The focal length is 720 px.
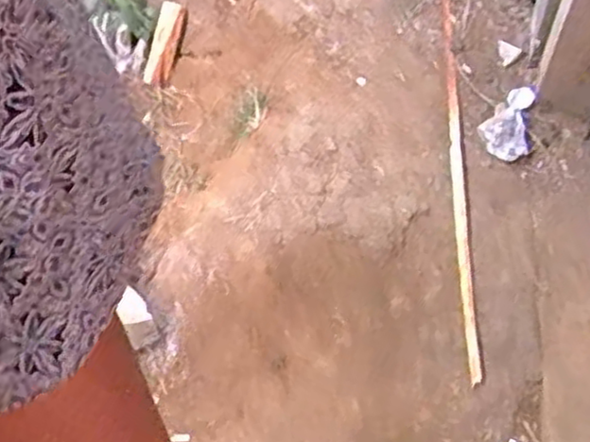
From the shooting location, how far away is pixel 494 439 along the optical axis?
117.8 cm

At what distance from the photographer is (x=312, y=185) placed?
1.204 meters

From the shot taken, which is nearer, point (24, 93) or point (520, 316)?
point (24, 93)

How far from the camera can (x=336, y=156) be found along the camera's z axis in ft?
4.019

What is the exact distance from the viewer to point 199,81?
1453 millimetres

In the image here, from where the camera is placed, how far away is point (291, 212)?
119.2 cm

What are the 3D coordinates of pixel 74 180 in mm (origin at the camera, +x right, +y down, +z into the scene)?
(-85, -15, 279)

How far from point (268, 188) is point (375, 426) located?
16.87 inches

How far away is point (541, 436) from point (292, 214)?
538 millimetres

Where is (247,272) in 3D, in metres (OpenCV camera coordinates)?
(-0.079, 0.085, 1.196)

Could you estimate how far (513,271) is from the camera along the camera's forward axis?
1.228 m

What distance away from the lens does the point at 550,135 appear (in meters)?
1.356

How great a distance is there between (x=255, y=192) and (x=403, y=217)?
25.4 centimetres

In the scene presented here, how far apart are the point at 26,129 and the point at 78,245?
0.248 feet

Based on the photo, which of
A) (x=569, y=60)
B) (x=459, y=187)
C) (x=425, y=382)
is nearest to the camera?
(x=425, y=382)

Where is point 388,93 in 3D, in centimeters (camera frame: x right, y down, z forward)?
(16.8, -23.0, 130.3)

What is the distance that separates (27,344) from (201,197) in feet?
3.227

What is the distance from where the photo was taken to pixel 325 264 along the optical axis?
45.59 inches

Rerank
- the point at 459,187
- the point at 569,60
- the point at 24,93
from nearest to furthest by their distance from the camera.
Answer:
the point at 24,93 → the point at 459,187 → the point at 569,60

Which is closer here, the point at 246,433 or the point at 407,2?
the point at 246,433

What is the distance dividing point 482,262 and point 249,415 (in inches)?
18.78

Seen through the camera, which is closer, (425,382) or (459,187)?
(425,382)

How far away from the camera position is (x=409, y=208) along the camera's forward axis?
1.228 metres
